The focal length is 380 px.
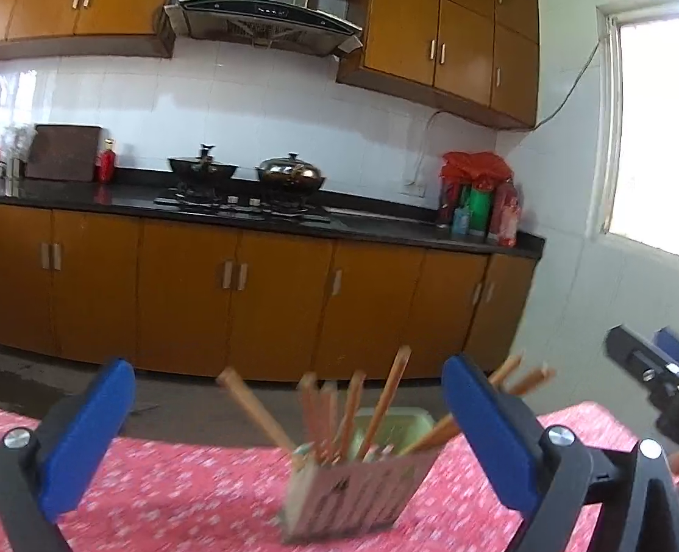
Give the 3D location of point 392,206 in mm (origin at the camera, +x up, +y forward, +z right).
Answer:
(401, 2154, 313)

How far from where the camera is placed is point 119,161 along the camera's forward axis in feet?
5.376

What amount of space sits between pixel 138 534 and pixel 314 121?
1959 mm

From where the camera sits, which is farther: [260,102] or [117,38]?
[260,102]

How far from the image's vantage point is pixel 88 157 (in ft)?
4.969

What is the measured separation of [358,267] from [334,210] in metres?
0.573

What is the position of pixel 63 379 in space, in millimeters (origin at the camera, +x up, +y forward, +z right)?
(-476, 1264, -1179)

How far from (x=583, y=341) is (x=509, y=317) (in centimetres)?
48.1

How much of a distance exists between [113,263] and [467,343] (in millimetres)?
1726

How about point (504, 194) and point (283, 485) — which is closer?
point (283, 485)

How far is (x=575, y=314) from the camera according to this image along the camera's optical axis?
1.611 meters

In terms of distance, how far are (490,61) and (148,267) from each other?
1985mm

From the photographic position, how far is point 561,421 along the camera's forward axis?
0.627 meters

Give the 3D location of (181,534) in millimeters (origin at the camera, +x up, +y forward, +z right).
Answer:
(-268, 290, -148)

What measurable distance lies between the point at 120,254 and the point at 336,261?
2.844 ft

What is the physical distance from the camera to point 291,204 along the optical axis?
1.685 metres

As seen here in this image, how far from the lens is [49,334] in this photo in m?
1.253

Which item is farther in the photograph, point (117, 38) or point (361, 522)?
point (117, 38)

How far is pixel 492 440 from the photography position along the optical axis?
0.084 metres

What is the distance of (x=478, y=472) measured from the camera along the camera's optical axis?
1.567 ft

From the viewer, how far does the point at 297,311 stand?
5.096ft

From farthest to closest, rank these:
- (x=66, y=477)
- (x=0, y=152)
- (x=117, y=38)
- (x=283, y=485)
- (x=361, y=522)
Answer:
(x=0, y=152)
(x=117, y=38)
(x=283, y=485)
(x=361, y=522)
(x=66, y=477)

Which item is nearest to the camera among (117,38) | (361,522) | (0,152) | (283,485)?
(361,522)
